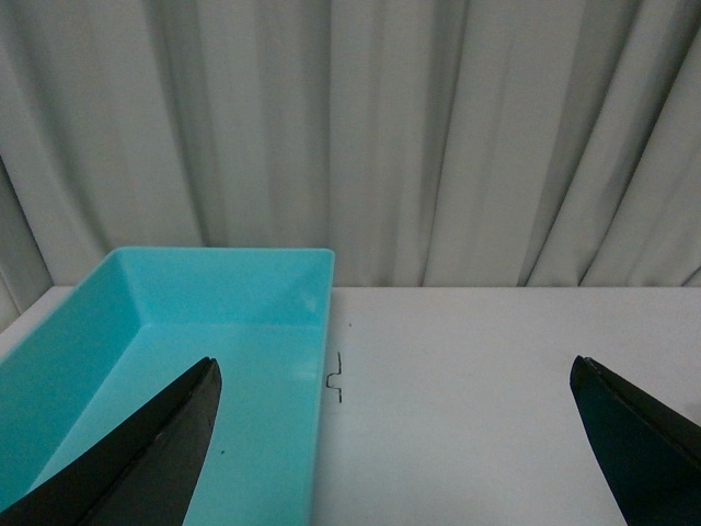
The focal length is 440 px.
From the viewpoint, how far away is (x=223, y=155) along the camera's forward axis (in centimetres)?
49.2

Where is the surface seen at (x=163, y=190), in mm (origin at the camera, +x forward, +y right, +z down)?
(508, -218, -93)

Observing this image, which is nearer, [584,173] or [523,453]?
[523,453]

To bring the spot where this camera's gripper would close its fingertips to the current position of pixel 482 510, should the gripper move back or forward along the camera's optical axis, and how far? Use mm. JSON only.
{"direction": "forward", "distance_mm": 242}

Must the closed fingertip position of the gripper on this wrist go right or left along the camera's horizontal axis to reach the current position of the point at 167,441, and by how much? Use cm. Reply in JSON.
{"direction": "left", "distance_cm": 4.1}

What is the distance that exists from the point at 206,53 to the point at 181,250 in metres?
0.20

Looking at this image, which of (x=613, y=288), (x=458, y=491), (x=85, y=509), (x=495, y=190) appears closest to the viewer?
(x=85, y=509)

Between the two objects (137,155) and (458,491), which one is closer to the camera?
(458,491)

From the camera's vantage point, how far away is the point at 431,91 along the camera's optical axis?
461 millimetres

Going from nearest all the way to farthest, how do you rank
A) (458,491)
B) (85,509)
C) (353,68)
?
(85,509), (458,491), (353,68)

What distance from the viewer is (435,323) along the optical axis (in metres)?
0.54

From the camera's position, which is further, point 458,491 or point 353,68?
point 353,68

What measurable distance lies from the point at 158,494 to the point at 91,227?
556 millimetres

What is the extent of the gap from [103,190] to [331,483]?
419 millimetres

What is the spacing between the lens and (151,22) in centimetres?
41.6

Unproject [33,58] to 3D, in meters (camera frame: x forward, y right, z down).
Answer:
(0.435, -0.318, -0.212)

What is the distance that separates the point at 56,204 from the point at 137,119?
0.511 ft

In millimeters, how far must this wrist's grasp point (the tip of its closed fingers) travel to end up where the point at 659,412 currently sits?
53

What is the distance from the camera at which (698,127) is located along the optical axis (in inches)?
18.62

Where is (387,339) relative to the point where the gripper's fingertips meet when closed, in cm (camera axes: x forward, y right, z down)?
(41.1, 3.4, 6.0)

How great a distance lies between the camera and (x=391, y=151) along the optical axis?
49.2 centimetres

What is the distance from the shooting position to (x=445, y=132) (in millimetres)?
488

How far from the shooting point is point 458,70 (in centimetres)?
44.0

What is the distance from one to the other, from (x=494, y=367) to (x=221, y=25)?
17.65 inches

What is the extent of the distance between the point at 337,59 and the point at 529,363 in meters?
0.38

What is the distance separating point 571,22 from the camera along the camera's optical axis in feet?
1.37

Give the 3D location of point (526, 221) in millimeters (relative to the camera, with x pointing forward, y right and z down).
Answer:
(538, 217, -59)
